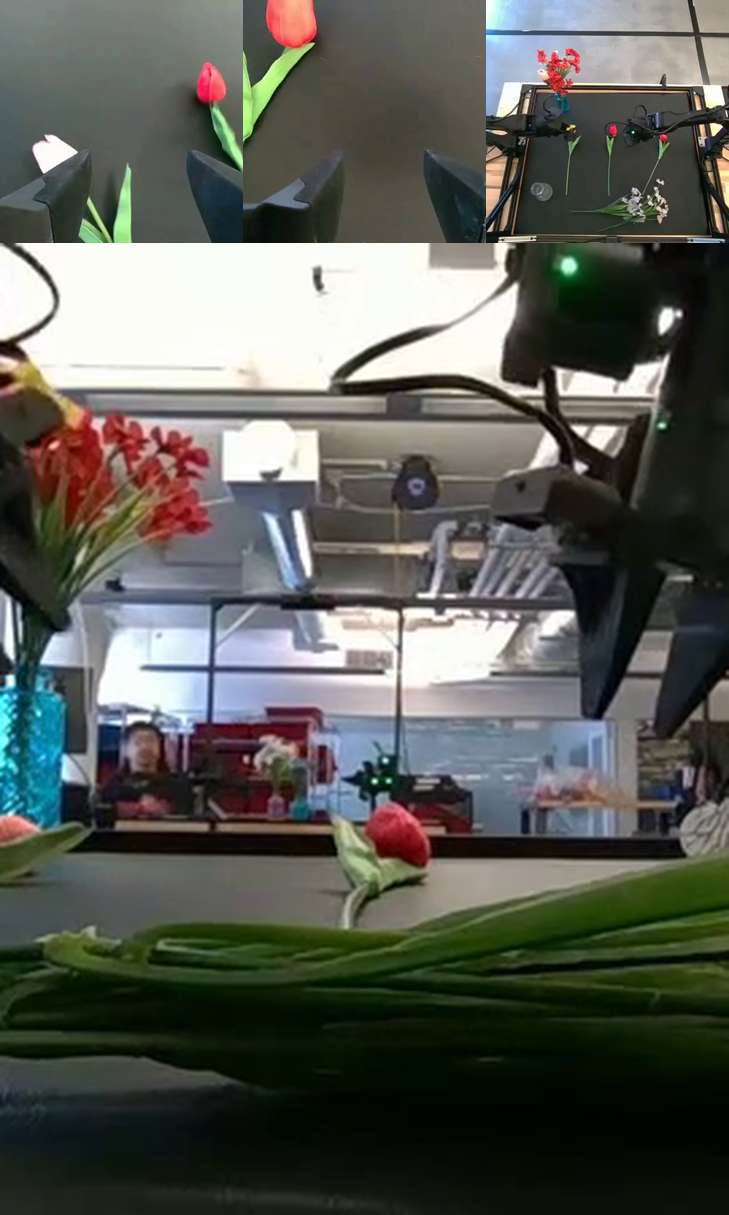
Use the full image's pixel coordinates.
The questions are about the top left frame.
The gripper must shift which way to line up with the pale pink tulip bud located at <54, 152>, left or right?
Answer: Confirmed: left.
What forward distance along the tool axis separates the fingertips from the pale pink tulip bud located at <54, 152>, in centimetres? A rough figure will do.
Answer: 6 cm forward.
